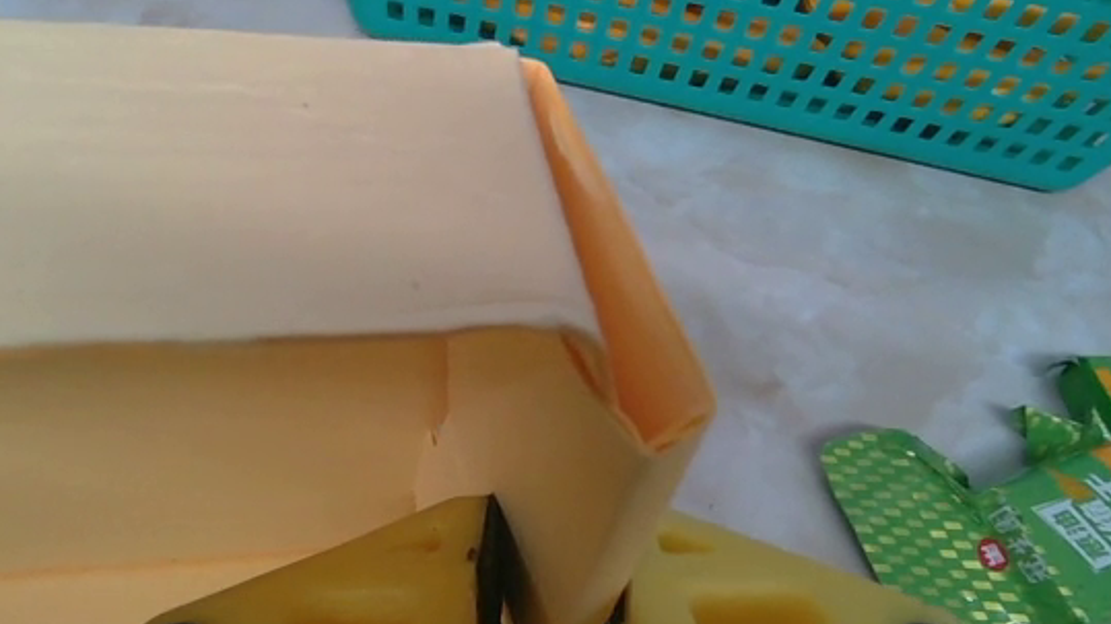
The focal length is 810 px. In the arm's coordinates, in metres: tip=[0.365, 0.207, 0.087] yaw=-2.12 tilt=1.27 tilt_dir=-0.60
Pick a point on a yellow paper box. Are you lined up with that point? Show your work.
Yellow paper box: at (248, 297)
Going straight down, the gripper lands at: (558, 541)
Offset right in the image ≈ -0.033 m
Offset up in the image ≈ 0.002 m
Image right, in the arm's axes = (cos(yaw), sin(yaw)) = (cos(-2.12), sin(-2.12)) = (-0.522, -0.853)
Image up, in the arm's axes = (-sin(yaw), cos(yaw)) = (0.853, -0.522)
Move = offset right × image right + offset up × image up = -0.033 × (-0.522, -0.853) + 0.002 × (0.853, -0.522) = (0.019, 0.027) m
New position = tip + move = (0.365, 0.207) + (0.019, 0.027) = (0.384, 0.234) m
Distance to move = √(0.019² + 0.027²) = 0.033 m
Lined up (within 0.02 m)? 0.033 ≥ 0.02, so no
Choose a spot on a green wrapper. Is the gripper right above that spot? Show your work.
Green wrapper: at (1058, 557)
Going straight down, the gripper lands at: (558, 541)
Offset right in the image ≈ 0.120 m
Offset up in the image ≈ 0.034 m
Image right, in the arm's axes = (cos(yaw), sin(yaw)) = (cos(-2.12), sin(-2.12)) = (-0.522, -0.853)
Image up, in the arm's axes = (-sin(yaw), cos(yaw)) = (0.853, -0.522)
Move = offset right × image right + offset up × image up = 0.120 × (-0.522, -0.853) + 0.034 × (0.853, -0.522) = (-0.034, -0.120) m
New position = tip + move = (0.365, 0.207) + (-0.034, -0.120) = (0.331, 0.087) m
Distance to move = √((-0.034)² + (-0.120)²) = 0.125 m
Lined up (within 0.02 m)? 0.125 ≥ 0.02, so no
